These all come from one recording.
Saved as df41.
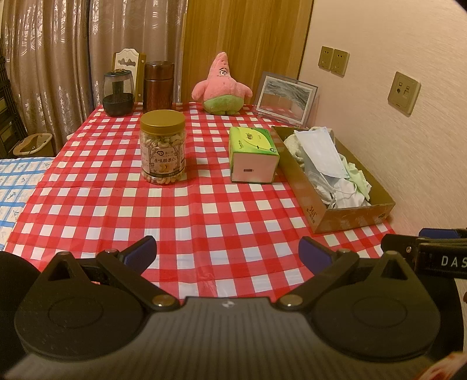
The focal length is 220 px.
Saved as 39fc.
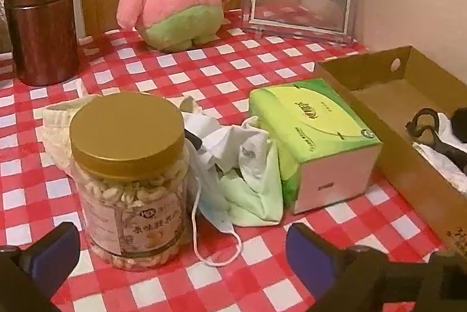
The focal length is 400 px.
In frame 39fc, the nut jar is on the left.
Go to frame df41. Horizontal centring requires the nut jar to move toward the right.
